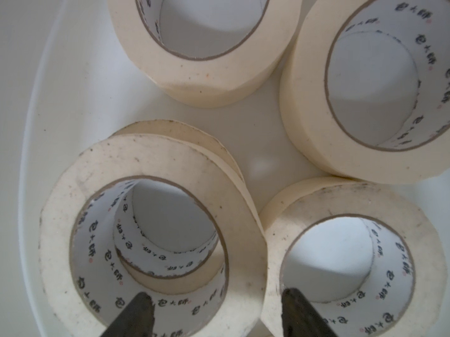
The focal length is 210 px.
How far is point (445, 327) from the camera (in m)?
0.162
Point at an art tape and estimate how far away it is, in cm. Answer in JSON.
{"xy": [203, 320], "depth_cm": 10.7}
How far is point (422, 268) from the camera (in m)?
0.131
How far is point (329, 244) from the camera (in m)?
0.166
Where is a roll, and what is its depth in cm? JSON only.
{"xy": [384, 316], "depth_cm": 14.1}
